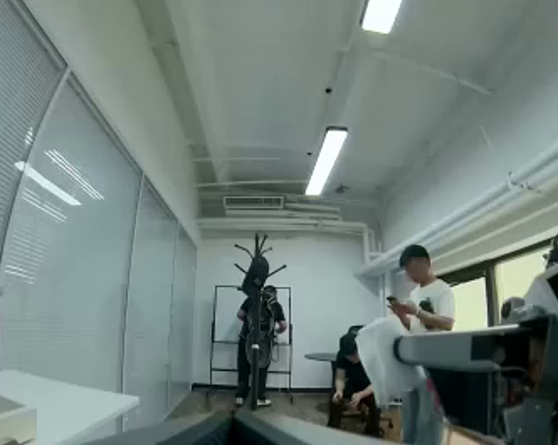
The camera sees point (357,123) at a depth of 2.80 metres.
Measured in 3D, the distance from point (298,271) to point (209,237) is 1.44 metres.
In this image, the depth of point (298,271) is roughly 3.64 metres.
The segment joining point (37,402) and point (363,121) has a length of 3.25 metres.
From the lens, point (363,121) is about 2.78 metres away.
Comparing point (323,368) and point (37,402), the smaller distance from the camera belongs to point (37,402).
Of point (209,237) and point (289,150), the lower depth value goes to point (289,150).
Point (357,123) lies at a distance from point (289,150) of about 0.88 metres.
